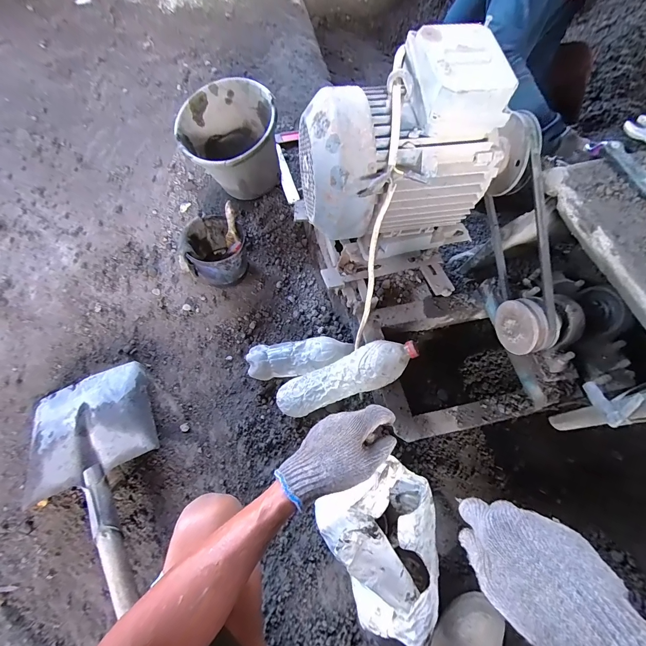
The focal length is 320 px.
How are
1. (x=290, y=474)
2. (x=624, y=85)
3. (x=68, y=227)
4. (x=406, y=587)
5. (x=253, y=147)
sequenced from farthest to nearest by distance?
1. (x=624, y=85)
2. (x=68, y=227)
3. (x=253, y=147)
4. (x=406, y=587)
5. (x=290, y=474)

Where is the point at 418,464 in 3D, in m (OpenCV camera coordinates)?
(0.195, 0.290, 0.647)

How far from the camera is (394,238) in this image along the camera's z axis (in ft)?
1.974

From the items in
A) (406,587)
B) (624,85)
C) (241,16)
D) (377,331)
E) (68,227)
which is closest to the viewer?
(406,587)

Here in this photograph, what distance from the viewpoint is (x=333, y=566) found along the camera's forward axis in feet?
1.951

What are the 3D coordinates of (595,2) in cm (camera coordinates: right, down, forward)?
(116.4, -136.6, 134.9)

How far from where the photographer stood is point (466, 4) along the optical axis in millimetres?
875

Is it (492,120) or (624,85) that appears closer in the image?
(492,120)

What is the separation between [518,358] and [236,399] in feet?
2.026

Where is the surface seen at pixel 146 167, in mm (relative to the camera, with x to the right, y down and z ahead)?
(-584, -514, 1045)

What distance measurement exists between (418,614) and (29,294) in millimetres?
1087

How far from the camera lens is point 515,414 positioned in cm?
62.9

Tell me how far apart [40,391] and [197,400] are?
360 millimetres

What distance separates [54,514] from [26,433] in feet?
0.631

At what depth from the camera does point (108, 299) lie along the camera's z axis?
0.855 meters

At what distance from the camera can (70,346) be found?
2.569ft

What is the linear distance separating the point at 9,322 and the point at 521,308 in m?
1.176

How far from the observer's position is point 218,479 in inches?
25.79

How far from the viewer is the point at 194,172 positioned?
1027 millimetres

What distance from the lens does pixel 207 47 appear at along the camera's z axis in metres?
1.326

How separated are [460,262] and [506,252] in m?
0.116

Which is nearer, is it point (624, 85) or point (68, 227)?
point (68, 227)

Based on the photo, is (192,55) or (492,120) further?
(192,55)
